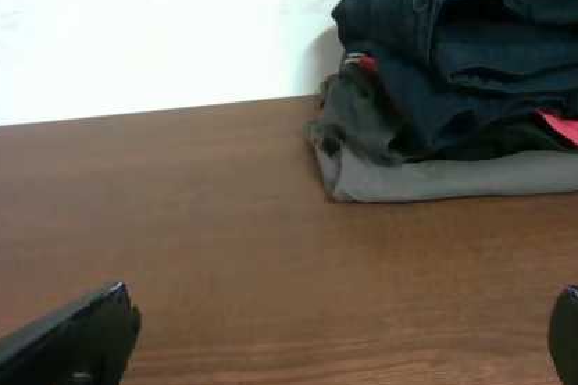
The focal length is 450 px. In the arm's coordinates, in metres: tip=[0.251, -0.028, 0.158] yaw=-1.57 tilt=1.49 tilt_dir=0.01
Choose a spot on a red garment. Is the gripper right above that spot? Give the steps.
Red garment: pixel (568, 125)
Spot straight below the gripper: below the image
Gap right in the image ≈ 0.189 m
Gap up in the image ≈ 0.286 m
Image right, in the arm's axes = (cos(yaw), sin(yaw)) = (cos(-1.57), sin(-1.57)) = (0.001, -1.000)
Image up, in the arm's axes = (-sin(yaw), cos(yaw)) = (1.000, 0.001)
Move = gap right · image right + gap up · image up = 0.189 · (0.001, -1.000) + 0.286 · (1.000, 0.001) = (0.286, -0.189) m
Goal = tip + move = (0.251, -0.028) + (0.286, -0.189) = (0.537, -0.217) m
Length of the move = √(0.286² + (-0.189)²) = 0.343 m
Lined up (within 0.02 m)? 0.343 ≥ 0.02, so no
